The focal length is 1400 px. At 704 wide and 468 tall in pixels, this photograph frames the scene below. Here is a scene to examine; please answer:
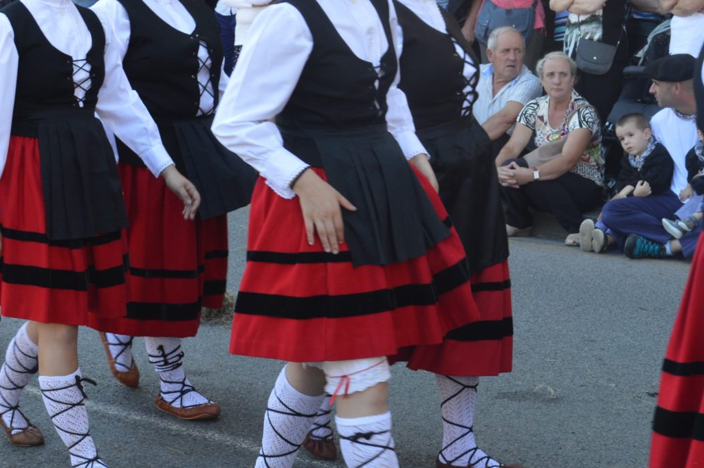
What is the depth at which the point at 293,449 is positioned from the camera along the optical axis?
167 inches

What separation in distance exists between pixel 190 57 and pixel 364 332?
1.84 meters

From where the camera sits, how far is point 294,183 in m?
3.71

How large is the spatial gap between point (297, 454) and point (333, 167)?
5.06 ft

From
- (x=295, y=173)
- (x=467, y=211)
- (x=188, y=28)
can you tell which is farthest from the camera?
(x=188, y=28)

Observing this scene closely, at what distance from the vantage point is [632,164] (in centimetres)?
849

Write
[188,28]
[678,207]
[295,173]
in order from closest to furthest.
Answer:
[295,173] → [188,28] → [678,207]

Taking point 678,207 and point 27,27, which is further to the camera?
point 678,207

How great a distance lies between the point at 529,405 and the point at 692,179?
3.12 meters

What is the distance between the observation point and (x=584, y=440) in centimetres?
499

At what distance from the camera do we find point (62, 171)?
4697 millimetres

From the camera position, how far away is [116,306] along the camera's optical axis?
4.87m

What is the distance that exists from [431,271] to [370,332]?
36 cm

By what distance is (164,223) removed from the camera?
17.2 feet

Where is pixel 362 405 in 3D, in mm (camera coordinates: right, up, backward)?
(30, -456, -3749)

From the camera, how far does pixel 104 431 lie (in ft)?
17.6

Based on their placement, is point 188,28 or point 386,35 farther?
point 188,28

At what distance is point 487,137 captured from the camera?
4.55 meters

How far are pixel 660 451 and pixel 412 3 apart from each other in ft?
5.95

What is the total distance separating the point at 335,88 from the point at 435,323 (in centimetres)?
71

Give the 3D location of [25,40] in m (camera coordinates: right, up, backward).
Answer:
(-1.06, 0.63, -4.65)

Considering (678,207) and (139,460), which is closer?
(139,460)

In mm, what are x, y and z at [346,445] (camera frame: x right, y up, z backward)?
(-14, -567, -3789)
